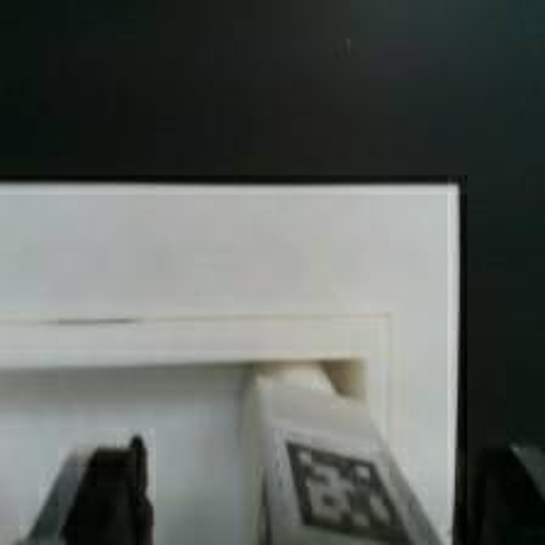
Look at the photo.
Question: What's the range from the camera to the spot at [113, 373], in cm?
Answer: Depth: 12.7 centimetres.

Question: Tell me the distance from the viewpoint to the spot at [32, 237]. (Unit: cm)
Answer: 9.6 centimetres, roughly.

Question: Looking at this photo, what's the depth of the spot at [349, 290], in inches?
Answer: Maybe 4.2 inches.

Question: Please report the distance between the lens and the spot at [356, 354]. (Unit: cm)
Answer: 10.7 centimetres.

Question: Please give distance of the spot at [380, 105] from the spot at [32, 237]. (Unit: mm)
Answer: approx 107 millimetres

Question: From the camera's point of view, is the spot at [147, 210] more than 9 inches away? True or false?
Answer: False

